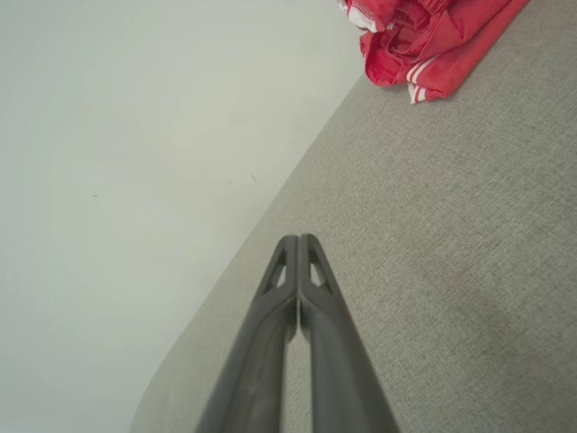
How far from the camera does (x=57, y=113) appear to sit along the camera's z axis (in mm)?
584

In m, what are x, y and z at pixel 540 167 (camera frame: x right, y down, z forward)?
(0.132, -0.026, 0.162)

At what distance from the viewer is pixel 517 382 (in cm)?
13.0

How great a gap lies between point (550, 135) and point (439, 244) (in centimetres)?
8.2

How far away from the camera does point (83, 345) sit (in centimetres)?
80.8

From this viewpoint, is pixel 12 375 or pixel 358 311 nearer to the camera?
pixel 358 311

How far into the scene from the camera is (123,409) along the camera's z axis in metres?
0.921

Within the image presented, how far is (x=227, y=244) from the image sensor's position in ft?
2.367

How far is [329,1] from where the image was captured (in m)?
0.545

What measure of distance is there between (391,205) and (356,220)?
42 millimetres

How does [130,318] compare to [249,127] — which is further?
[130,318]

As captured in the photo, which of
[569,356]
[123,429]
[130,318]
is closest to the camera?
[569,356]

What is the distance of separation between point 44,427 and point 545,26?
4.455ft

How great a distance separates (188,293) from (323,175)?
1.669 feet

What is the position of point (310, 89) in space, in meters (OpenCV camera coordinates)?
(0.040, -0.231, 0.602)

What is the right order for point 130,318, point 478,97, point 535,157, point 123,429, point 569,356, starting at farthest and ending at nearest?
point 123,429 > point 130,318 > point 478,97 > point 535,157 > point 569,356

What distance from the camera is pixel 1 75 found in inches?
21.53

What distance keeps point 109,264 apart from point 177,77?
419mm

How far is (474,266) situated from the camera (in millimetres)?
169

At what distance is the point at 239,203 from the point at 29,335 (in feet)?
2.015

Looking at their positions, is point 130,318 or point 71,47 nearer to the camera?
point 71,47

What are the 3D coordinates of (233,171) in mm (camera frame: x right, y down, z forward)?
(-109, -89, 655)

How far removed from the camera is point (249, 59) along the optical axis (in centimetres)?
57.5
